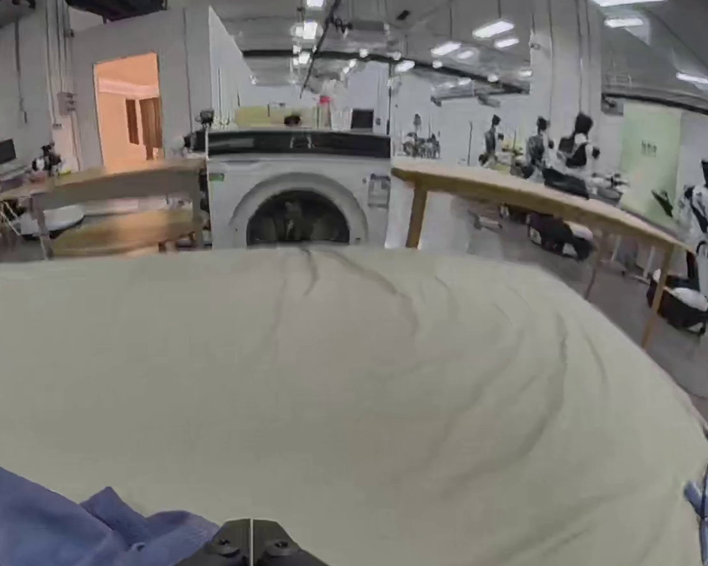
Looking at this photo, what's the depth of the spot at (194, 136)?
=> about 2.29 m
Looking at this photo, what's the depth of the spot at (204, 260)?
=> about 0.71 m
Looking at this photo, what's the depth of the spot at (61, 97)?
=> about 4.13 m
